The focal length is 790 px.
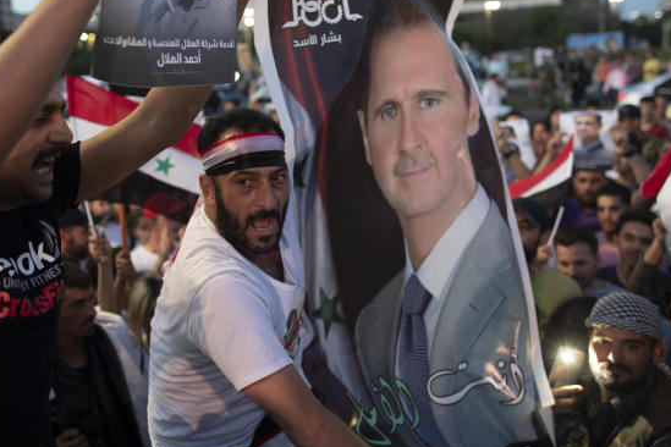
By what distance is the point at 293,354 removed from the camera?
2.68 m

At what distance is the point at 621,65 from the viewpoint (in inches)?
1031

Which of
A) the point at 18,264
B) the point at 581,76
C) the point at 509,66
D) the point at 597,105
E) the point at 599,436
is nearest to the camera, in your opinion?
the point at 18,264

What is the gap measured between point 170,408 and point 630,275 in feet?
13.2

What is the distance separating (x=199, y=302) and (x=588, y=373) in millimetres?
2168

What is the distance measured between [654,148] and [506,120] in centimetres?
254

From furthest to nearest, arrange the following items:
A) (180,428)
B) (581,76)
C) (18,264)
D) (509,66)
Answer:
(509,66)
(581,76)
(180,428)
(18,264)

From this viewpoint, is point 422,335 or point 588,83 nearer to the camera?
point 422,335

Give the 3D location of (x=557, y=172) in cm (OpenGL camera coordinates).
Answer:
(170, 39, -615)

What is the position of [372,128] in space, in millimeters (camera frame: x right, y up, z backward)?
(136, 357, -2955)

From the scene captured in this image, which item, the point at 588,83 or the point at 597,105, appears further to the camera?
the point at 588,83

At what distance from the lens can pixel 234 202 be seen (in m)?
2.64

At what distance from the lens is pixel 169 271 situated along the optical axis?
2621 mm

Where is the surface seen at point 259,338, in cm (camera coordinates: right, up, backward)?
(-21, -32, -222)

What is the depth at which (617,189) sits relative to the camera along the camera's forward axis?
21.6 ft

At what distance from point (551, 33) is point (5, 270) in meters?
67.1

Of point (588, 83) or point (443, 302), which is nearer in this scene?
point (443, 302)

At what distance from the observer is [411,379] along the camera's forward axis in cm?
290

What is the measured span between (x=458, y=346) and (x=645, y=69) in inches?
1157

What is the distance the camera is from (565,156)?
20.4 ft

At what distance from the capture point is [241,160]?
265cm

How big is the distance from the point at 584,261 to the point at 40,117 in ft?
14.1

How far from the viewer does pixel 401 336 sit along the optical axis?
294cm
